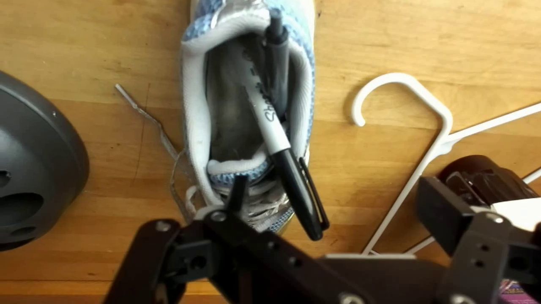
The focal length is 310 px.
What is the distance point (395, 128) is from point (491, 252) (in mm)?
219

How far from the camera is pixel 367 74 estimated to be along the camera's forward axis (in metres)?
0.26

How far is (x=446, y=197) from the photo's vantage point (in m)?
0.13

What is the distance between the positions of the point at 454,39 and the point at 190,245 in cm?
25.1

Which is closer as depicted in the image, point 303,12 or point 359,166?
point 303,12

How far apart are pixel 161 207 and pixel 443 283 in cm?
31.4

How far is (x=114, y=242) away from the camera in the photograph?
1.219 feet

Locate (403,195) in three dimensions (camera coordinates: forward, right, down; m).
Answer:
(0.346, 0.146, 0.047)

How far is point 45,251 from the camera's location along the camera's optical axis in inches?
14.77

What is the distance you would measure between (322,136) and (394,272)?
21.1cm

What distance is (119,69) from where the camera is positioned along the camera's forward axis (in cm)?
24.3

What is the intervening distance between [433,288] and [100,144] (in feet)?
0.95

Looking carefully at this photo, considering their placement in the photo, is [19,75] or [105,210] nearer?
[19,75]

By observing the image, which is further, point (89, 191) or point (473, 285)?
point (89, 191)

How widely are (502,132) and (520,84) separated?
0.173ft

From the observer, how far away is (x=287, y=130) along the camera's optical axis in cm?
18.5

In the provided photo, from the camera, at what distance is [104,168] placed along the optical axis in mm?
303

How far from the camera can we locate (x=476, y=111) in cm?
28.8

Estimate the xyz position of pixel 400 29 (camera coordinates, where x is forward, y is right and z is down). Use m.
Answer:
(0.238, 0.098, -0.095)

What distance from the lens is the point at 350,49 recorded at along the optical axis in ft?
0.80

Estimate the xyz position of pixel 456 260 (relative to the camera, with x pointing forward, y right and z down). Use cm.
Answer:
(8.6, 5.1, 3.0)

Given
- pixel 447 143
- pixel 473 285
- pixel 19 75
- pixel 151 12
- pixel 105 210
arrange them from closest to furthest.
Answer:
pixel 473 285 → pixel 151 12 → pixel 19 75 → pixel 447 143 → pixel 105 210

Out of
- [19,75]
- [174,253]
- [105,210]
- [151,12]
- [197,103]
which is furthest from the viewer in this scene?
[105,210]
